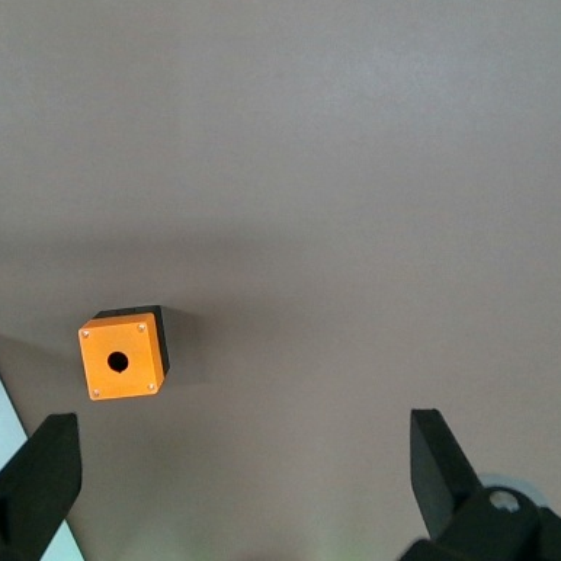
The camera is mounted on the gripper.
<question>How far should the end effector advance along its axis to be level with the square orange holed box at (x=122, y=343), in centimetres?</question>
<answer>Roughly 39.9 centimetres ahead of the tips.</answer>
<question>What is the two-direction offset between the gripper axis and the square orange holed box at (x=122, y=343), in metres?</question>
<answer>Move the gripper 0.148 metres left and 0.119 metres down.</answer>
